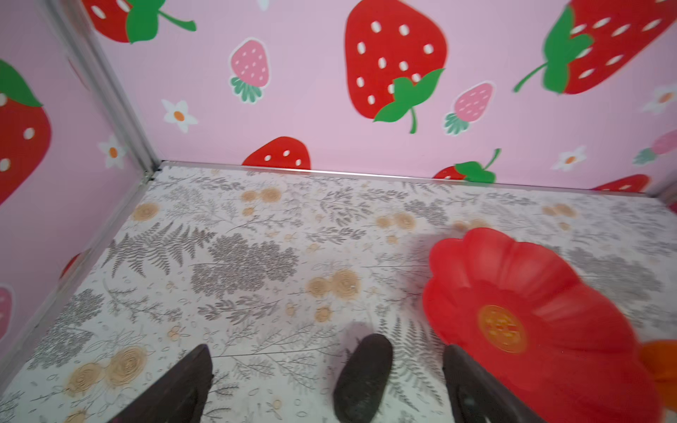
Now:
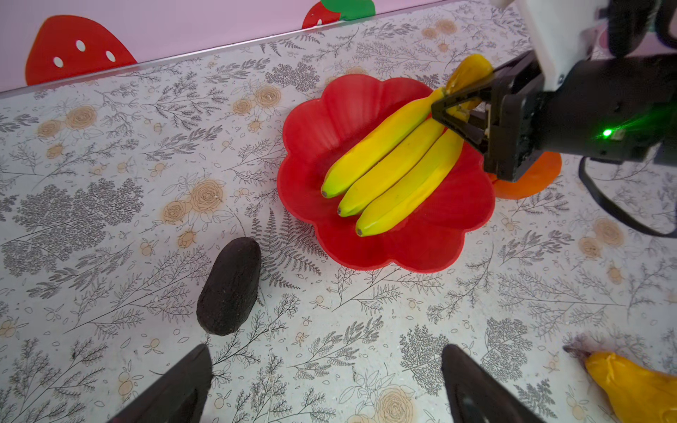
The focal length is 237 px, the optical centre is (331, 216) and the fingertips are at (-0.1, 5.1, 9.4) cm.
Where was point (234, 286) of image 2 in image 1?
[377, 382]
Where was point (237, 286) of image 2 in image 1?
[379, 384]
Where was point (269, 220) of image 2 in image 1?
[396, 326]
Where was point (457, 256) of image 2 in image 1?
out of view
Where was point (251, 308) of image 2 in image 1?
[375, 412]
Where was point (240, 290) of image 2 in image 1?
[380, 389]
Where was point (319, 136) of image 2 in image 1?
[457, 270]
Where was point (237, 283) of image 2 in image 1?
[379, 380]
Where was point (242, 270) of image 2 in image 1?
[383, 369]
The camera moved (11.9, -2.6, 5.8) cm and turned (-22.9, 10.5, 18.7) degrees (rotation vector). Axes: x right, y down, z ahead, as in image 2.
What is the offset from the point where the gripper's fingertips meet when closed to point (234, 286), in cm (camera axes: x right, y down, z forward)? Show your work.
Same point in image 1: (377, 382)
Lens distortion: small
Without the rotation = (377, 382) rotated by (22.9, -10.5, -18.7) degrees = (357, 253)
Disparity in x = 357 - 234 = 123 px
Pixels from centre = 357 - 331 = 26 px
Depth = (focal length * move right - pixels from centre * move ahead) / disparity = (237 * 11.9 - 26 * 5.8) / 123 = (2820.3 - 150.8) / 123 = 2669.5 / 123 = 21.7 cm
Right of the camera: about -8.9 cm
Down from the camera: about 5.9 cm
From the fingertips = (right, down, depth) - fingertips = (-8.9, 5.9, 21.7) - (-0.1, 5.1, 9.4) = (-8.8, 0.8, 12.3) cm
Would closing now pinch that exact spot? no
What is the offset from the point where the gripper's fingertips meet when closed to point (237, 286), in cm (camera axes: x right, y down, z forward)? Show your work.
Same point in image 1: (379, 384)
Lens distortion: small
Without the rotation = (379, 384) rotated by (22.9, -10.5, -18.7) degrees = (359, 254)
Disparity in x = 359 - 237 = 122 px
Pixels from centre = 359 - 331 = 28 px
Depth = (focal length * move right - pixels from centre * move ahead) / disparity = (237 * 11.9 - 28 * 5.8) / 122 = (2820.3 - 162.4) / 122 = 2657.9 / 122 = 21.8 cm
Right of the camera: about -8.6 cm
Down from the camera: about 6.0 cm
From the fingertips = (right, down, depth) - fingertips = (-8.6, 6.0, 21.8) - (-0.1, 5.1, 9.4) = (-8.5, 0.9, 12.4) cm
Would closing now pinch that exact spot? no
